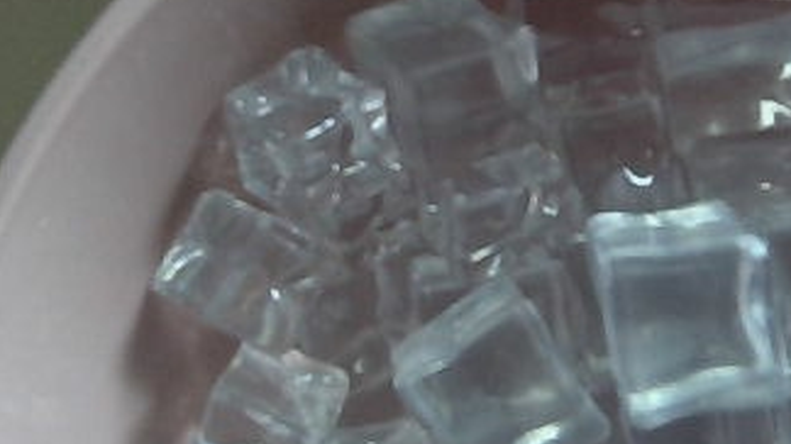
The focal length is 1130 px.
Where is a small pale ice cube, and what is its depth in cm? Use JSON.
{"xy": [235, 254], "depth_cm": 17.1}
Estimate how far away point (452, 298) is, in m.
0.172
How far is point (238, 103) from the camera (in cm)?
16.3
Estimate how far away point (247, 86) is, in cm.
16.4
